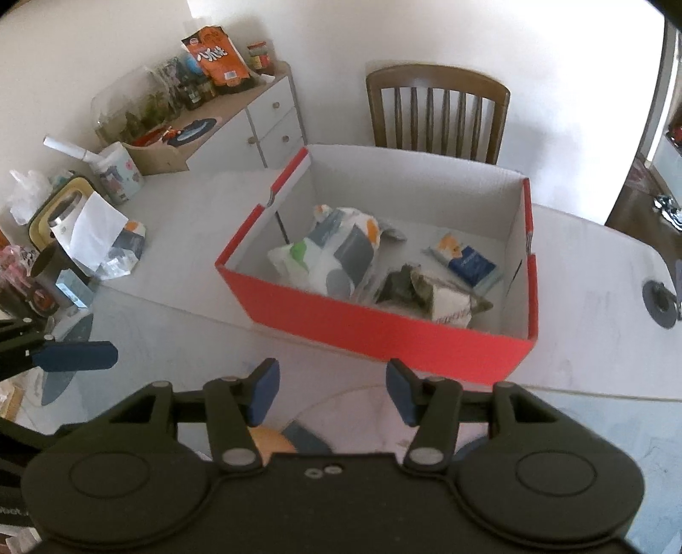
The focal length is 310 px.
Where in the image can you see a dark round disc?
(660,307)

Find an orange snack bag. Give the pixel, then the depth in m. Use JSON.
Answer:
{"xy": [217, 55], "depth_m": 0.671}

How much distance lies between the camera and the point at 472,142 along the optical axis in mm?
855

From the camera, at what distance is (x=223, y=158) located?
0.70 meters

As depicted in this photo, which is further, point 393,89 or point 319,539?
point 393,89

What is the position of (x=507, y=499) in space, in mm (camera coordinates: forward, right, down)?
(42, 31, 36)

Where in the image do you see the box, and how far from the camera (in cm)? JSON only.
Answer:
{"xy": [384, 336], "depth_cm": 24.5}

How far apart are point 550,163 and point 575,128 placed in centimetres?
16.6

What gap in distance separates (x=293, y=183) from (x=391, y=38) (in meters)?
0.72

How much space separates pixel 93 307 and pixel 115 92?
0.59 metres

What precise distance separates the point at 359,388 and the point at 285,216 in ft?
0.66

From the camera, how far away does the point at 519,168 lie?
894mm

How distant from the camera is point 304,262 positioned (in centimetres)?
25.8

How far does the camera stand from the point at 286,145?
96.9 cm

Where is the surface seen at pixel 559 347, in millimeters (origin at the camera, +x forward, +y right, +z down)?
(270, 237, 57)

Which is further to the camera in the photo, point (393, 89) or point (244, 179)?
point (393, 89)

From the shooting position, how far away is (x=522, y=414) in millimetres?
72

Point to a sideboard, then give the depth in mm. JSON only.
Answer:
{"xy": [255, 123], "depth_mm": 779}

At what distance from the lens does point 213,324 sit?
0.35 metres

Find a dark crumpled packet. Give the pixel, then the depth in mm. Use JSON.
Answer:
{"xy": [405, 287], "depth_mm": 315}

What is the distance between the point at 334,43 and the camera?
740mm

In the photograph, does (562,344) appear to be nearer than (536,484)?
No
